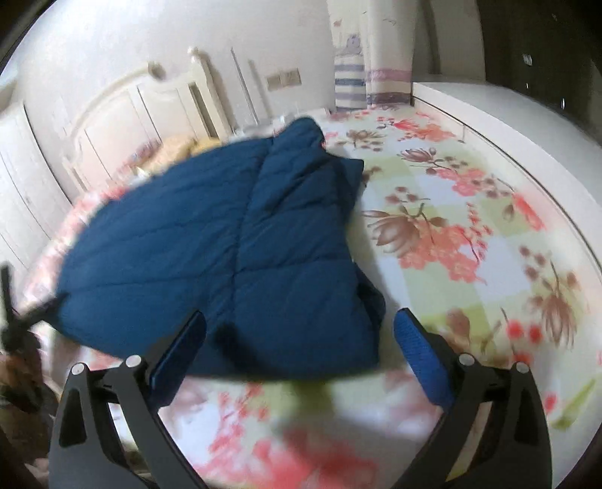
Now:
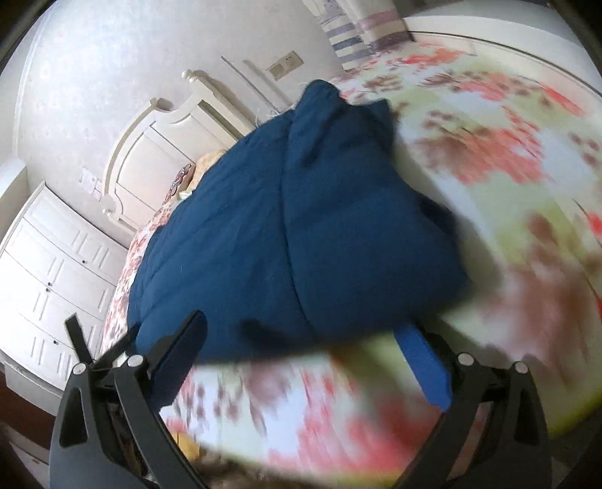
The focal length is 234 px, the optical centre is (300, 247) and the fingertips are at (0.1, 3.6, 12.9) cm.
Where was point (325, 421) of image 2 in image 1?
[235, 438]
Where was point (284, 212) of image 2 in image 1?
[237, 255]
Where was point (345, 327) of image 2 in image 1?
[266, 368]
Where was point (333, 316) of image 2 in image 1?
[257, 357]
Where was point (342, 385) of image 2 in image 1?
[255, 412]
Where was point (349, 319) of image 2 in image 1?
[271, 364]
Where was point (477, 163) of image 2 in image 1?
[421, 250]
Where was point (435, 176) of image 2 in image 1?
[379, 252]
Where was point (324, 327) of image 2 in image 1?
[248, 363]
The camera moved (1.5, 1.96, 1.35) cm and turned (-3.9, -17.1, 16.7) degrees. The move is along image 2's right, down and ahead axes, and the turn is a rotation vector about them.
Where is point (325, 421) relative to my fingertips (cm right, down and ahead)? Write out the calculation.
Same point in image 1: (235, 438)
Lens distortion: too large to triangulate
Estimated depth ≈ 11.3 cm
Right of the camera ≈ 1.5 cm
Down from the camera ≈ 10.6 cm
From the fingertips = (right, down, depth) - fingertips = (1.5, 10.6, 11.3) - (0.1, 3.6, 12.9) = (1.4, 7.0, -1.6) cm
Would closing now pinch that exact spot? no
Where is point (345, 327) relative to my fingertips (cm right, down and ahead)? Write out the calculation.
Same point in image 1: (266, 368)
Lens distortion: too large to triangulate
Estimated depth ≈ 11.4 cm
Right of the camera ≈ 2.3 cm
Down from the camera ≈ 4.1 cm
From the fingertips = (right, down, depth) - fingertips = (2.3, 4.1, 11.4) - (0.1, 3.6, 12.9) = (2.2, 0.5, -1.5) cm
Would closing now pinch that exact spot? maybe
